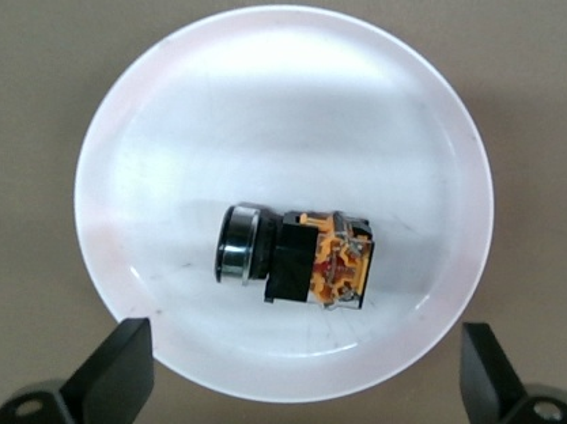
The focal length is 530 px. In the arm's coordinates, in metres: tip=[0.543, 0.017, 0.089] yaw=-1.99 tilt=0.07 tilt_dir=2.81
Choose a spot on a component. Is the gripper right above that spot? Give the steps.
Component: pixel (310, 256)
Spot straight below the gripper: (318, 256)
Gap right in the image ~ -0.004 m
Gap up in the image ~ 0.001 m
Image right, in the arm's axes = (cos(yaw), sin(yaw)) = (cos(-1.99), sin(-1.99)) = (-0.407, -0.913)
Image up, in the arm's axes = (-sin(yaw), cos(yaw)) = (0.913, -0.407)
Move = gap right * image right + gap up * image up = -0.004 * (-0.407, -0.913) + 0.001 * (0.913, -0.407) = (0.003, 0.003) m
New position = tip + move = (0.543, 0.017) + (0.003, 0.003) = (0.546, 0.020) m
Length of the move = sqrt(0.003**2 + 0.003**2) = 0.004 m
Lined up (within 0.02 m)? 0.004 < 0.02, so yes
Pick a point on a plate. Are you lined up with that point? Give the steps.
Plate: pixel (286, 108)
Spot straight below the gripper: (318, 256)
Gap right in the image ~ -0.015 m
Gap up in the image ~ 0.061 m
Image right, in the arm's axes = (cos(yaw), sin(yaw)) = (cos(-1.99), sin(-1.99)) = (-0.407, -0.913)
Image up, in the arm's axes = (-sin(yaw), cos(yaw)) = (0.913, -0.407)
Move = gap right * image right + gap up * image up = -0.015 * (-0.407, -0.913) + 0.061 * (0.913, -0.407) = (0.062, -0.011) m
New position = tip + move = (0.543, 0.017) + (0.062, -0.011) = (0.605, 0.006) m
Length of the move = sqrt(0.062**2 + (-0.011)**2) = 0.063 m
Lined up (within 0.02 m)? 0.063 >= 0.02, so no
